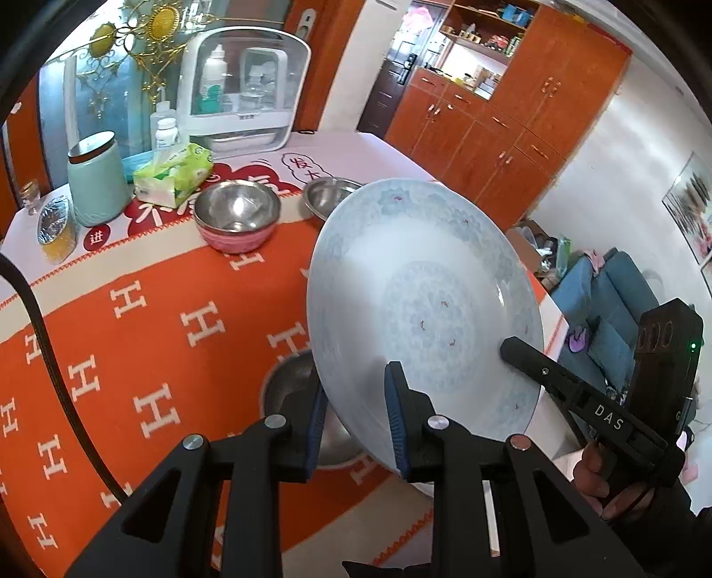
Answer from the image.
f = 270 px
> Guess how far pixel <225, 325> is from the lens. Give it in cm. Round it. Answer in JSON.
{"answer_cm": 29}
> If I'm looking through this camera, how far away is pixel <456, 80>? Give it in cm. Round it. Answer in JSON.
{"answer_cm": 147}
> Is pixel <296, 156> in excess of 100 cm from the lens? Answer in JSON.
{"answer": false}
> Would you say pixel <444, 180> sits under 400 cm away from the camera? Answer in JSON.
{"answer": true}
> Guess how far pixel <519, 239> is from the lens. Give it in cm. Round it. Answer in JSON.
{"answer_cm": 150}
